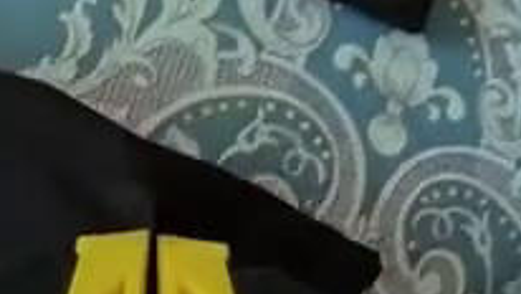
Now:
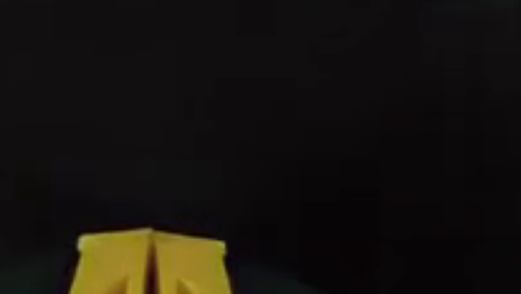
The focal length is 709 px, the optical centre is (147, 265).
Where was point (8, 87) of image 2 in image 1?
out of view
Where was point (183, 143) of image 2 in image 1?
out of view
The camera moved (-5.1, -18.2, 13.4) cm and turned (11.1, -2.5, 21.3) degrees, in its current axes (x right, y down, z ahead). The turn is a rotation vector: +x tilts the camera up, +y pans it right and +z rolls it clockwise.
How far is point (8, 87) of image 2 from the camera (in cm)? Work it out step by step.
In image 1: out of view, so can't triangulate
Estimated depth ≈ 25.2 cm
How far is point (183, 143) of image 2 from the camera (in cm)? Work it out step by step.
In image 1: out of view, so can't triangulate
Estimated depth ≈ 24.3 cm
